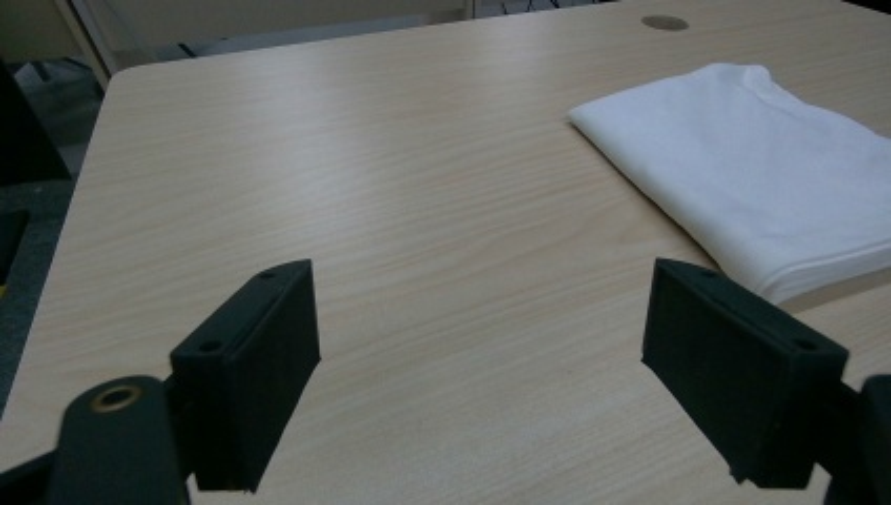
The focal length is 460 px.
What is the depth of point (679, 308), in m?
0.087
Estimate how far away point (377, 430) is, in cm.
17.4
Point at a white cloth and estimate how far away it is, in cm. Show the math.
Position in the image: (757, 175)
Edges: (673, 77), (875, 271)
Size in the image = sqrt((875 - 673)^2 + (271 - 77)^2) = 280 px
Real size: about 17.0 cm
Distance from the camera = focal length * real size / size in the image = 460 * 17.0 / 280 = 27.9 cm
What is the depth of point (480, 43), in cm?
45.2
